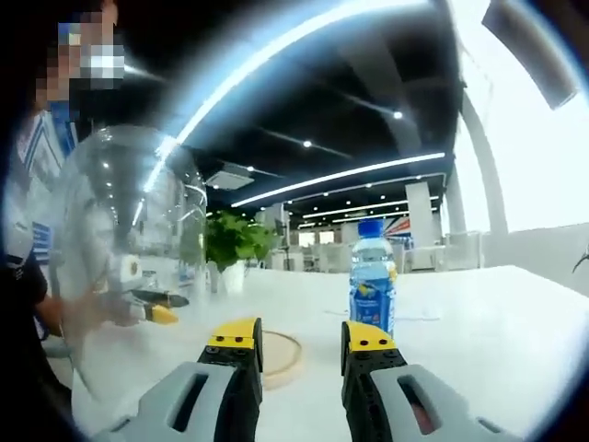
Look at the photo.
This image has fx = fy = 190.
(1) Is the spot at pixel [227, 112] more distant from the camera than 5 m? (Y/N)
Solution: N.
(2) How far off is the spot at pixel [263, 165] from whoever took this picture?
Solution: Approx. 3.71 m.
(3) please estimate depth for the spot at pixel [282, 330]
Solution: Approx. 0.36 m.
